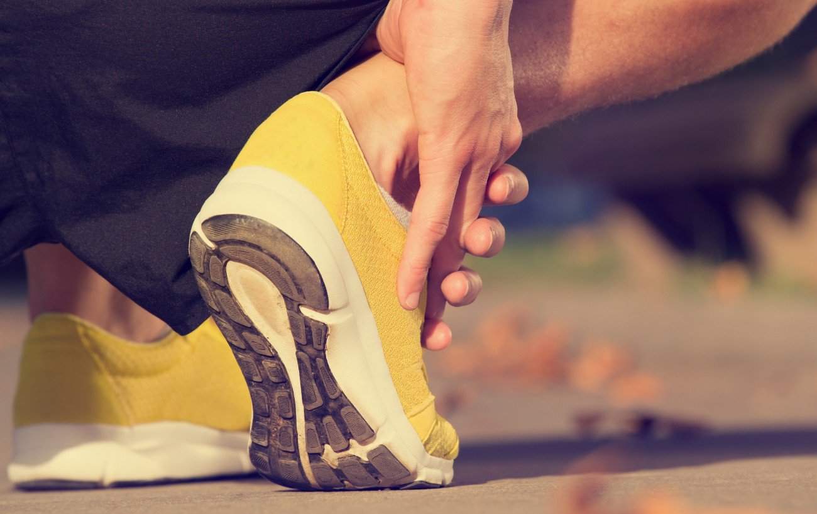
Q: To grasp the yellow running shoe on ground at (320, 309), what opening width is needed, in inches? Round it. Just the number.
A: 4
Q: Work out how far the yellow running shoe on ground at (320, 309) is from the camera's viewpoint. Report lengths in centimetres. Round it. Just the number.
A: 80
